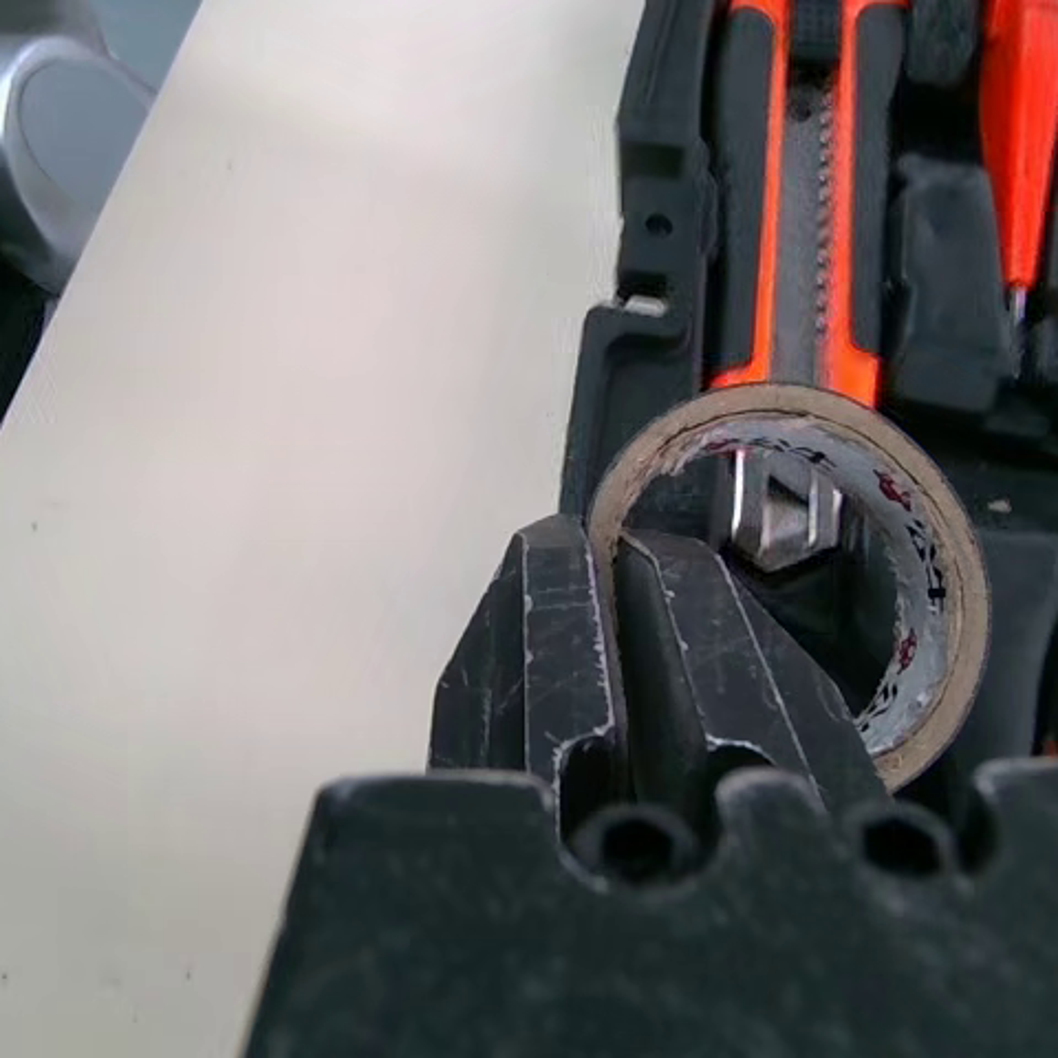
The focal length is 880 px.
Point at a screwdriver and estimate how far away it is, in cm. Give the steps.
Position in the image: (1023, 76)
Edge pixels: (983, 158), (1053, 165)
Apparent span = sqrt((1053 - 983)**2 + (165 - 158)**2) = 70 px
Physical span ~ 1.2 cm
Distance = focal length * physical span / apparent span = 880 * 1.2 / 70 = 15.1 cm
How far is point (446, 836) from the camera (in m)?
0.06
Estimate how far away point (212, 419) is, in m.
0.16
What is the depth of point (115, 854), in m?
0.14
